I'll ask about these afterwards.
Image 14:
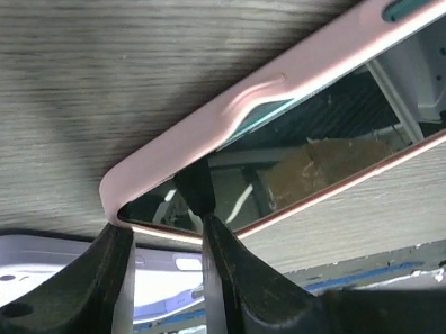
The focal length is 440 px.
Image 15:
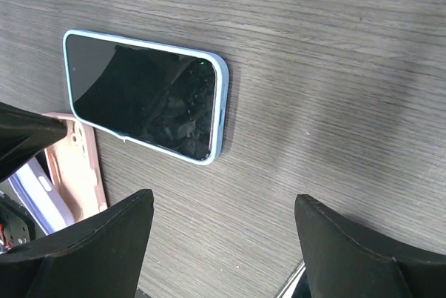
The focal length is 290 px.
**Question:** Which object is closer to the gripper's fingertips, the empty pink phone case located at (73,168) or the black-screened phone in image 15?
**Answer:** black-screened phone

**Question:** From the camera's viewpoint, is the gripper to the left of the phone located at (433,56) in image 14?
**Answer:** yes

